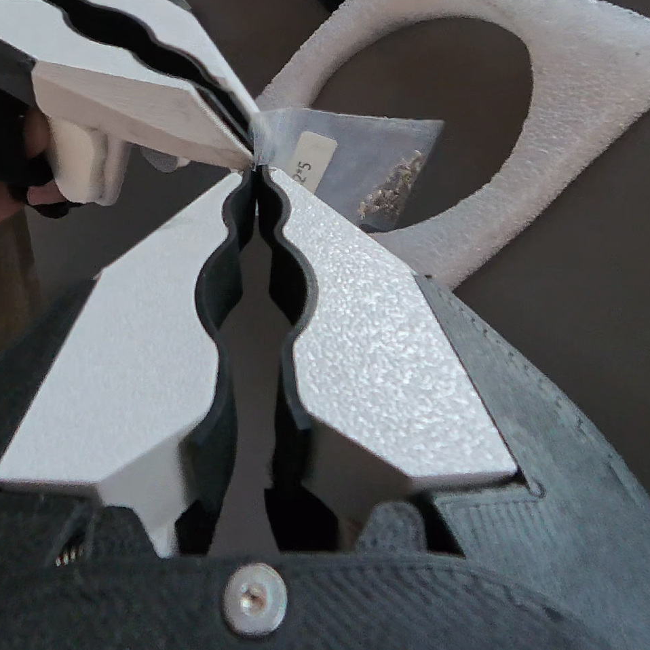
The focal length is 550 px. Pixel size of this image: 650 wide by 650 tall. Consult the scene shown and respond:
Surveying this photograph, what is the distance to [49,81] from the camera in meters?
0.130

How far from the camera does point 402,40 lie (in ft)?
0.644

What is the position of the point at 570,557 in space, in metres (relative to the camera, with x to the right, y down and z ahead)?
(0.025, 0.023, 0.066)

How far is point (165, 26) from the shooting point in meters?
0.153

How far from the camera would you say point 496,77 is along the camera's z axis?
172mm

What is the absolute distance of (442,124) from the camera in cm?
17.8

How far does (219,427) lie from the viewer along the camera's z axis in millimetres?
76

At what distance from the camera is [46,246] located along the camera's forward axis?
0.992ft

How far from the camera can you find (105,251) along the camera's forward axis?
269mm

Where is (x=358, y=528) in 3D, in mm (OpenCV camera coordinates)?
(4, 27, 83)

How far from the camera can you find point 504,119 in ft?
0.547
